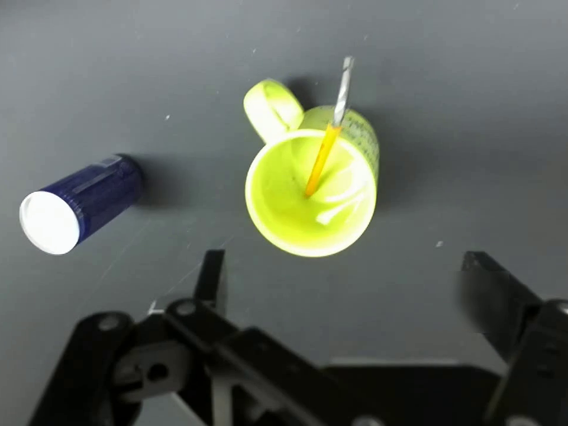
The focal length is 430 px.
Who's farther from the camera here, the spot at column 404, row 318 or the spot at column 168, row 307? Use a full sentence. Of the spot at column 404, row 318 and the spot at column 168, row 307, the camera is farther from the spot at column 404, row 318.
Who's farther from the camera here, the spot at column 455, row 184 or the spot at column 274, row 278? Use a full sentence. Of the spot at column 455, row 184 and the spot at column 274, row 278, the camera is farther from the spot at column 274, row 278.
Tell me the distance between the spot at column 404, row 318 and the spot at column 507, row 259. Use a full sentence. The actual distance between the spot at column 404, row 318 and the spot at column 507, row 259 is close to 4.2 in.
